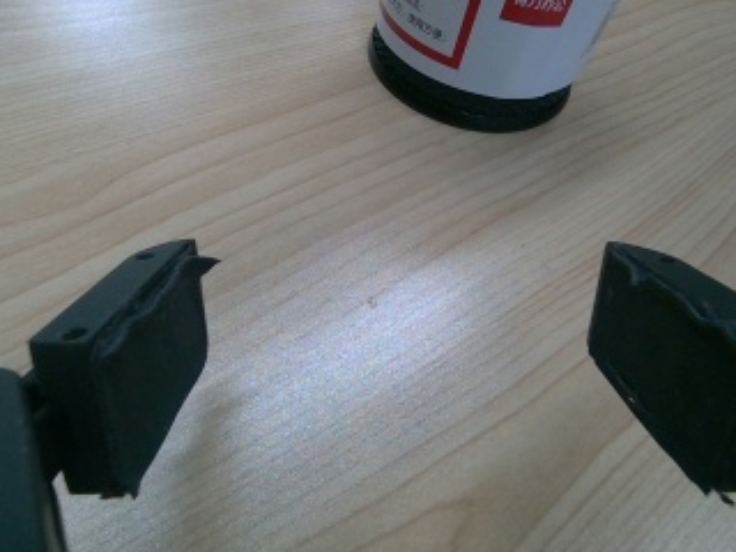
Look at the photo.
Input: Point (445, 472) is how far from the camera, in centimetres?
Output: 11.7 cm
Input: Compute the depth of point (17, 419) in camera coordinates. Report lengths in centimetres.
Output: 6.1 cm
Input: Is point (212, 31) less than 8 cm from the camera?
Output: no
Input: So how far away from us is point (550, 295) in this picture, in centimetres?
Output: 14.8 cm
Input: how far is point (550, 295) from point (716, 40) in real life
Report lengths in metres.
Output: 0.197 m
